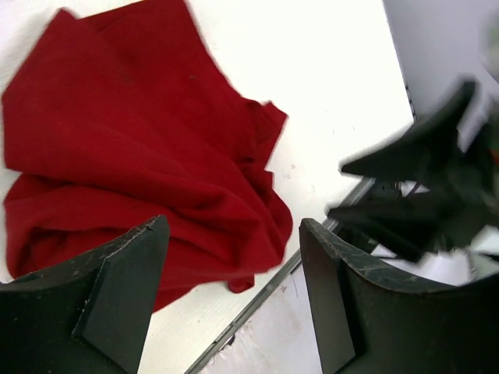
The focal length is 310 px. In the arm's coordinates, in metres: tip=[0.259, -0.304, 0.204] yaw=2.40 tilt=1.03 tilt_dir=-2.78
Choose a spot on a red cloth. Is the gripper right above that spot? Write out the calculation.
Red cloth: pixel (129, 130)
Spot straight below the gripper: (159, 211)
Gap right in the image ≈ -0.018 m
Gap up in the image ≈ 0.061 m
Image right, in the arm's axes = (cos(yaw), sin(yaw)) = (cos(2.40), sin(2.40)) = (-0.737, 0.675)
Image up, in the arm's axes = (-sin(yaw), cos(yaw)) = (-0.675, -0.737)
Move = gap right · image right + gap up · image up = -0.018 · (-0.737, 0.675) + 0.061 · (-0.675, -0.737) = (-0.028, -0.057) m
New position = tip + move = (0.259, -0.304) + (-0.028, -0.057) = (0.231, -0.361) m
Distance to move = √((-0.028)² + (-0.057)²) = 0.064 m
Lined up (within 0.02 m)? 0.064 ≥ 0.02, so no
